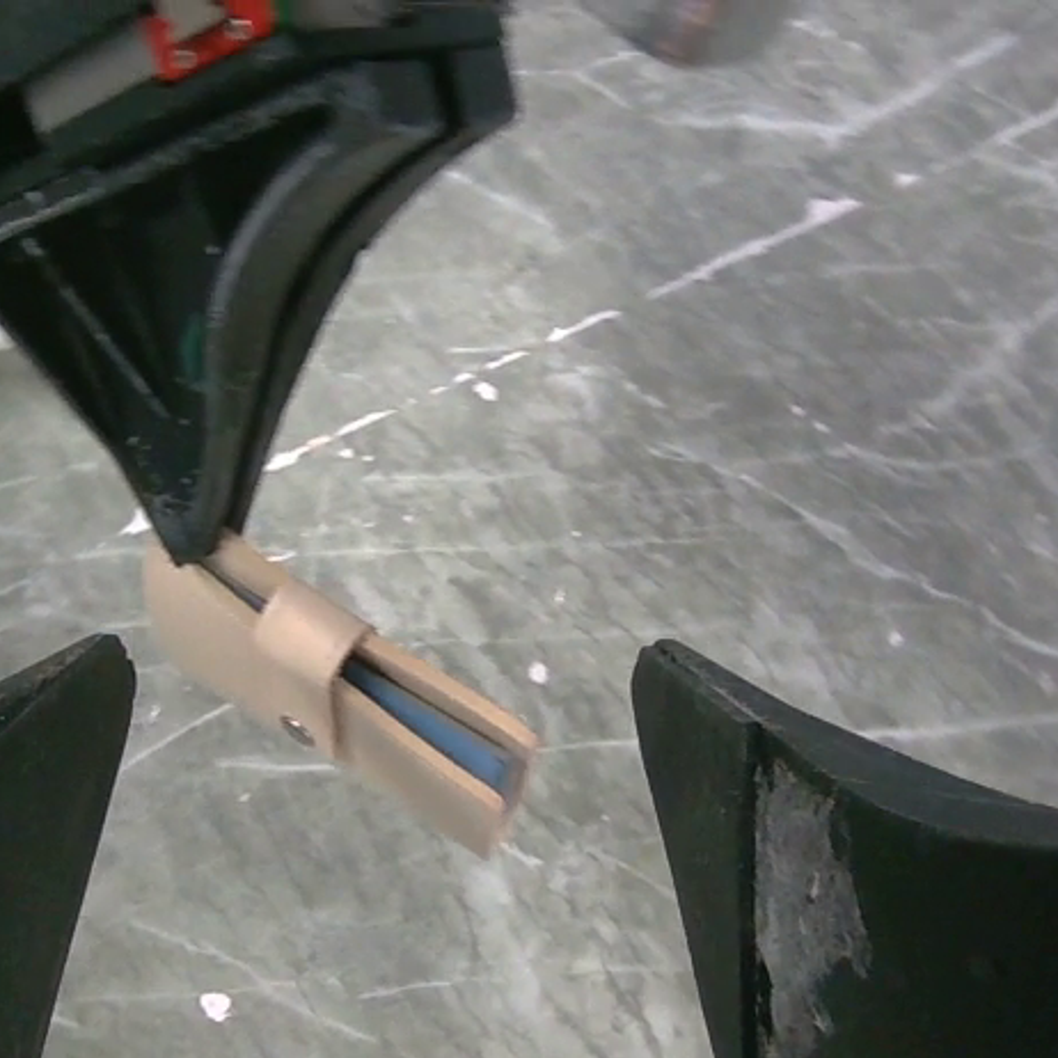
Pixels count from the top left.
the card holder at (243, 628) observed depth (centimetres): 20
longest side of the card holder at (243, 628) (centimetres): 10
